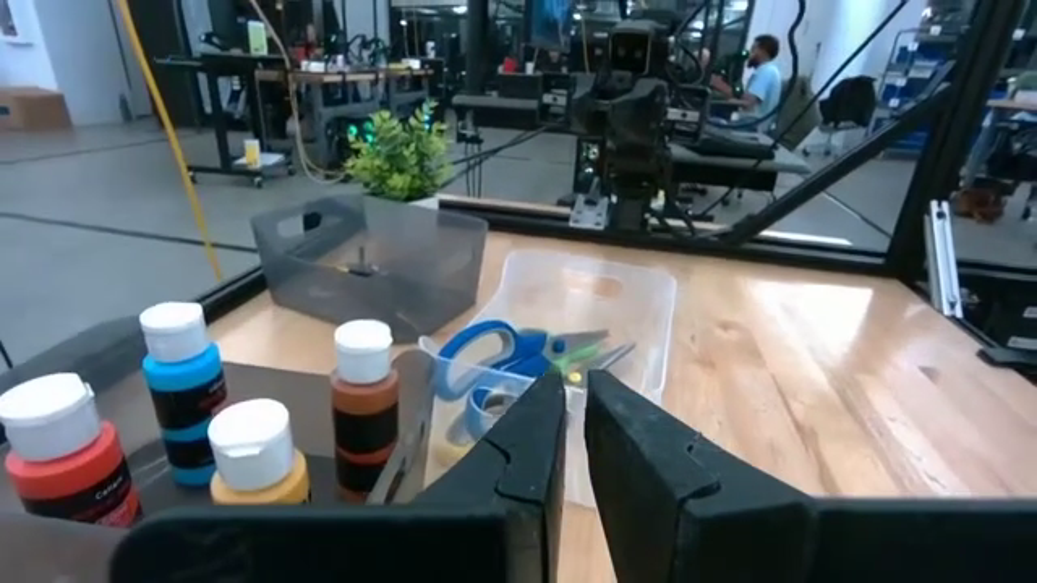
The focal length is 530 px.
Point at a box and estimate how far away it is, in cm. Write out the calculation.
Pixel: (34, 110)
Endpoints: (35, 88), (35, 130)
Size in the image = 130 - 88 = 42 px
Physical size: about 36.8 cm
Depth = focal length * physical size / size in the image = 530 * 36.8 / 42 = 464.4 cm
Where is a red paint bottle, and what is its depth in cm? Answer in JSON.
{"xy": [67, 467], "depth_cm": 19.9}
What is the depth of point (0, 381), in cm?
25.0
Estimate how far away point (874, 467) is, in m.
0.34
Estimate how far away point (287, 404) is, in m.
0.31
